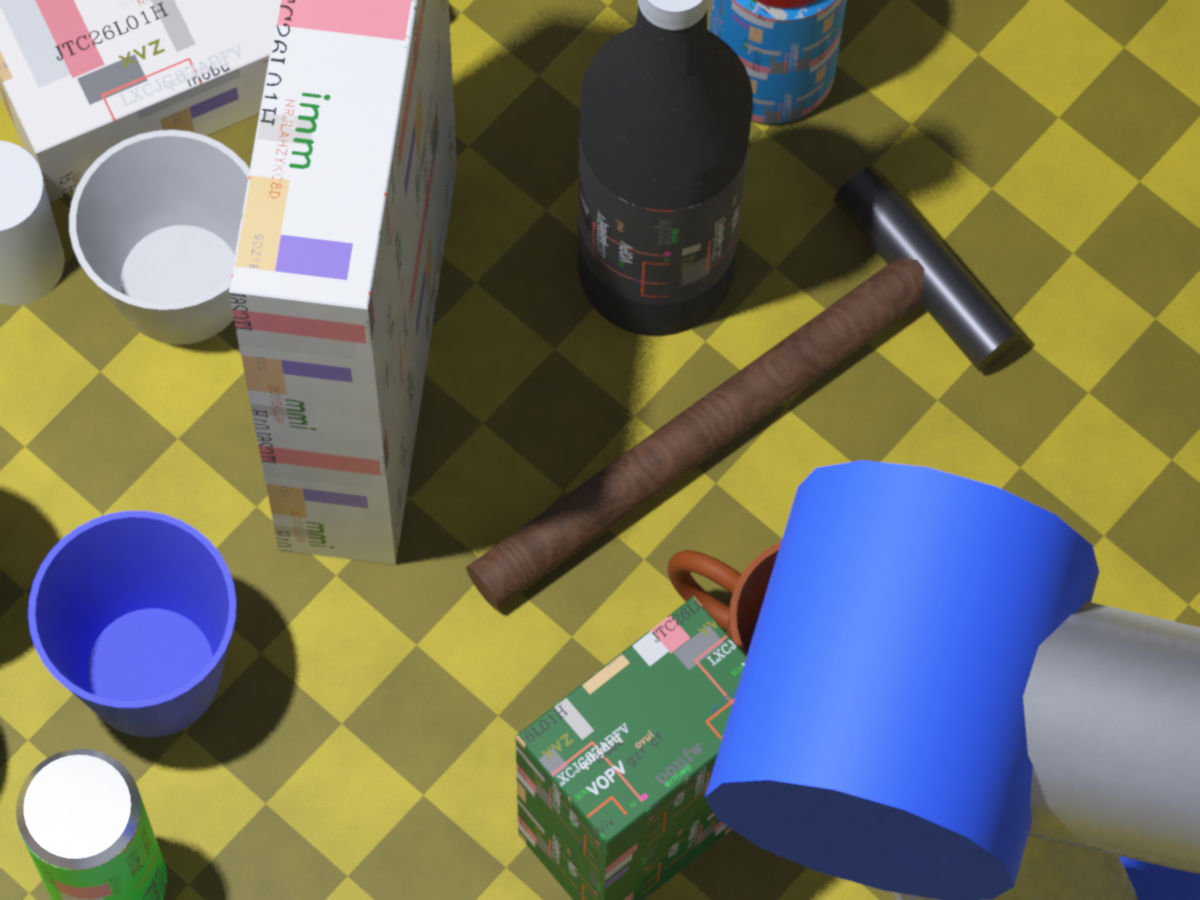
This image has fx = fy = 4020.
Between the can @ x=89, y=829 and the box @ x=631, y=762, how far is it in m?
Approx. 0.23 m.
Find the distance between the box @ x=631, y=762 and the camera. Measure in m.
Approx. 1.68 m.
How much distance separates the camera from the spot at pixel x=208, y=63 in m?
Approx. 1.91 m.
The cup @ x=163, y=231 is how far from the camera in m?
Approx. 1.94 m.
